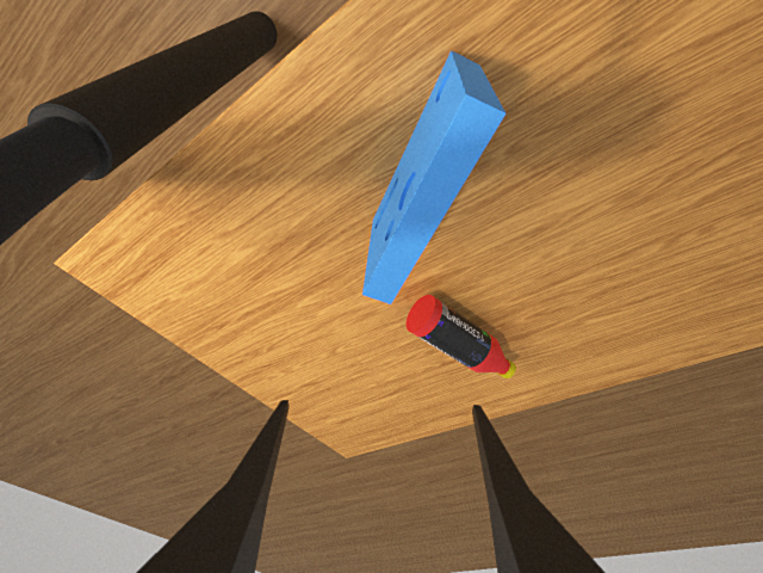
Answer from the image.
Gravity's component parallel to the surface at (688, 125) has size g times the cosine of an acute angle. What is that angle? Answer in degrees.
90°

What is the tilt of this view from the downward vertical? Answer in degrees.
42°

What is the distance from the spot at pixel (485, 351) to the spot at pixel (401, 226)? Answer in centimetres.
32.2 centimeters

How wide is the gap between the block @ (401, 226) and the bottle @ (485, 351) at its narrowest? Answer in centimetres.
11.8 centimeters

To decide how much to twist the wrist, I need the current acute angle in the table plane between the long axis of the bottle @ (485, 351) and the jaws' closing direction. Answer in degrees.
38°

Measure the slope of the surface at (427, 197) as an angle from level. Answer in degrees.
0°

